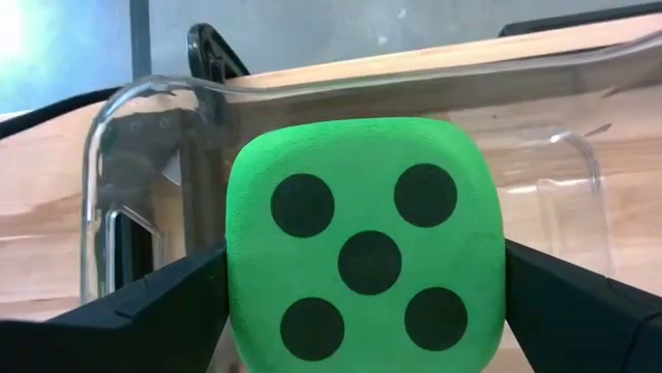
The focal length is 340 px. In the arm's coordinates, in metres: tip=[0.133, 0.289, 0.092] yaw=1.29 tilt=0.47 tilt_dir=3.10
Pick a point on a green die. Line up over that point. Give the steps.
Green die: at (366, 255)
Where the gripper would land: (364, 248)
Gap right in the picture ≈ 0.001 m
Gap up in the picture ≈ -0.001 m
Picture right, in the arm's axes = (cos(yaw), sin(yaw)) = (cos(1.29), sin(1.29)) = (0.277, 0.961)
Picture up, in the arm's axes = (-sin(yaw), cos(yaw)) = (-0.961, 0.277)
Move = gap right × picture right + gap up × picture up = 0.001 × (0.277, 0.961) + (-0.001) × (-0.961, 0.277) = (0.001, 0.001) m
New position = tip + move = (0.133, 0.289) + (0.001, 0.001) = (0.134, 0.290) m
Distance to move = √(0.001² + 0.001²) = 0.001 m
Lined up to begin with (within 0.02 m)? 0.001 < 0.02, so yes
